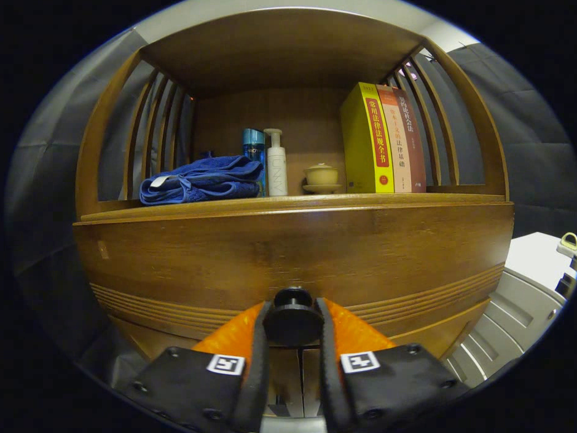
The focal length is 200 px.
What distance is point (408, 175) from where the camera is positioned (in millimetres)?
341

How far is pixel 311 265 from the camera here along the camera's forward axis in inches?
5.36

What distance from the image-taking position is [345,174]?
0.53 m

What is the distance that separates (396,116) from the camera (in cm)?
32.3

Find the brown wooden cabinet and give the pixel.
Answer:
(129, 266)

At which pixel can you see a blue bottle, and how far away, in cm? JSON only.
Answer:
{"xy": [254, 149], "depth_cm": 46.7}

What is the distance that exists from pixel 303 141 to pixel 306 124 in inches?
2.56

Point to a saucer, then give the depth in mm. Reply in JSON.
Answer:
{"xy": [323, 189], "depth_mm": 464}

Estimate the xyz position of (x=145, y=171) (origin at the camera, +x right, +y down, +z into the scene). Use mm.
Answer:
(-294, -106, 316)

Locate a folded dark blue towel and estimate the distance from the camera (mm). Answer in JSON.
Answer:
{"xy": [202, 179], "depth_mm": 266}

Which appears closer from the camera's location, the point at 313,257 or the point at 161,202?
the point at 313,257

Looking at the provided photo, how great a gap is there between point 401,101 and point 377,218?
40.3cm

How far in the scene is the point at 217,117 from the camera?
1.677 ft

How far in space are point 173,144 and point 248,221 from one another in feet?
1.44

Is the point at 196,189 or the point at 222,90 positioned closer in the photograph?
the point at 196,189

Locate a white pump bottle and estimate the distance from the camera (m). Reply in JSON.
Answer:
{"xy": [277, 164], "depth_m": 0.495}

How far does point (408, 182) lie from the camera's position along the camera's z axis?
1.125 feet

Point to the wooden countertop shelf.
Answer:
(289,203)

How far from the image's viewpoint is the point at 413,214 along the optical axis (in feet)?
0.43

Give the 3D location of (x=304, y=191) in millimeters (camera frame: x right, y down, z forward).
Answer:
(44, -79, 542)

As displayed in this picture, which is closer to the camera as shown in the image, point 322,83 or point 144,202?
point 144,202

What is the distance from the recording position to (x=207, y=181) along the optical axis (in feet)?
0.88
